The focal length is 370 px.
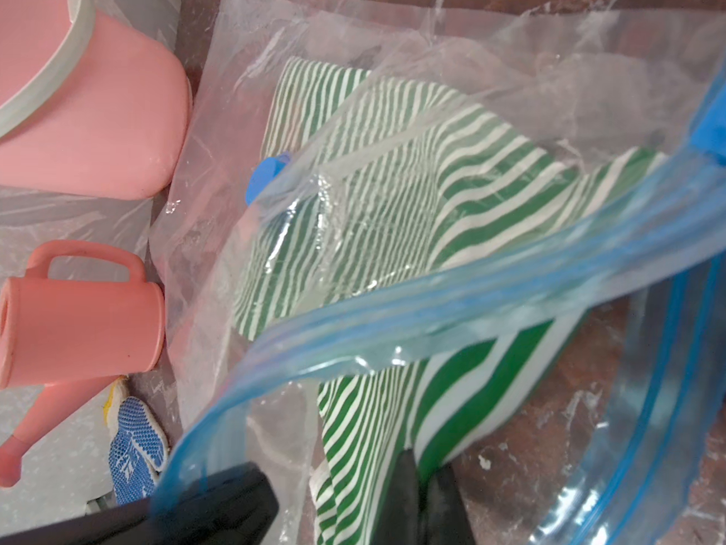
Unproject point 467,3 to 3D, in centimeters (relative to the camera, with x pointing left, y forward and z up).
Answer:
(-5.6, 18.9, 13.4)

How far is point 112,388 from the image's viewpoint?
1.677 ft

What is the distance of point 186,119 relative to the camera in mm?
431

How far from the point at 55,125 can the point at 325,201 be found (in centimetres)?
26.2

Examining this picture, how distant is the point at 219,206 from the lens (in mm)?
373

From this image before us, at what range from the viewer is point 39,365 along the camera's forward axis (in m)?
0.383

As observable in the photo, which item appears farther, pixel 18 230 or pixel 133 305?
pixel 18 230

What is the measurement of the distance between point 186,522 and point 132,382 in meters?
0.471

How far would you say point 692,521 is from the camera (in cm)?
11.5

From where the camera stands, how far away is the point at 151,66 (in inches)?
15.83

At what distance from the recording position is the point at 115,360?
1.396 ft

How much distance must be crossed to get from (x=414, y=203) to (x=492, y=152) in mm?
47

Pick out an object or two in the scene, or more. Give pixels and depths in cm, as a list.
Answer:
- pink watering can [70, 320]: 39.4 cm
- blue-dotted glove [136, 449]: 45.4 cm

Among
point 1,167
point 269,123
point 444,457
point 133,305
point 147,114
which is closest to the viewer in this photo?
point 444,457

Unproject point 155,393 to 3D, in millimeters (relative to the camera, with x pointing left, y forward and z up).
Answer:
(221, 456, -121)

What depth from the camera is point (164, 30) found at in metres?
0.554

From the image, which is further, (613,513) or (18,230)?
(18,230)

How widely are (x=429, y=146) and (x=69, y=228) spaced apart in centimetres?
52.2
